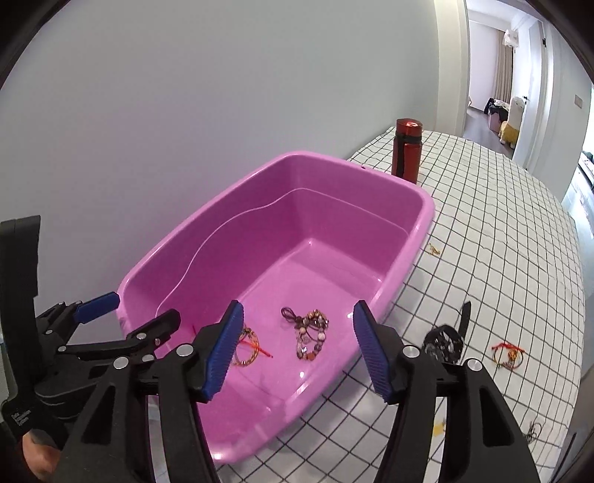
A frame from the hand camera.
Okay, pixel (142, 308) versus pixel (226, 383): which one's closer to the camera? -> pixel (142, 308)
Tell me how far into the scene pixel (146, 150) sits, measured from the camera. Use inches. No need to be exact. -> 10
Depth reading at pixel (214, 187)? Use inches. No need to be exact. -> 15
